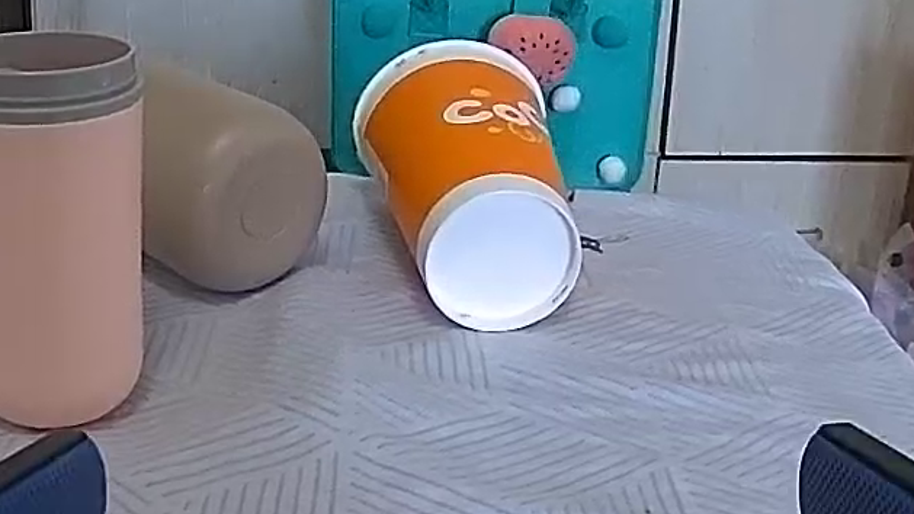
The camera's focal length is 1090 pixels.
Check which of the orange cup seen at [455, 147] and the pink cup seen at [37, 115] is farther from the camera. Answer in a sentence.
Of the orange cup seen at [455, 147] and the pink cup seen at [37, 115], the camera is farther from the orange cup.
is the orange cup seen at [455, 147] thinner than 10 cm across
yes
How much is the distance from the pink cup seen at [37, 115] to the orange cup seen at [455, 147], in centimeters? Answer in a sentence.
A string stretched from the pink cup seen at [37, 115] to the orange cup seen at [455, 147] would measure 18 cm.
